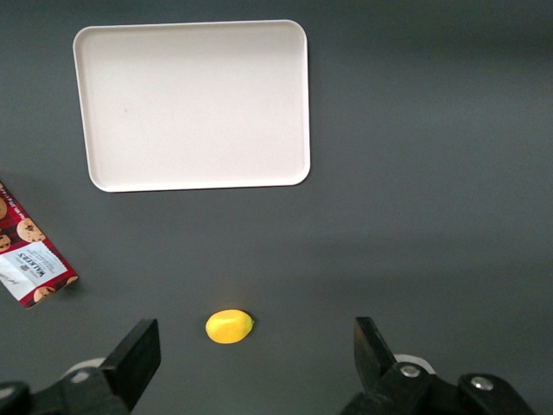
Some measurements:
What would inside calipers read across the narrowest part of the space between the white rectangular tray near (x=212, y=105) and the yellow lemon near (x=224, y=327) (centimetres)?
22.0 cm
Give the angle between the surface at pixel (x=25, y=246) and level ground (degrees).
79°
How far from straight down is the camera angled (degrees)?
9°
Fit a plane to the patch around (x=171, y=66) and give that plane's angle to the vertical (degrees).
90°
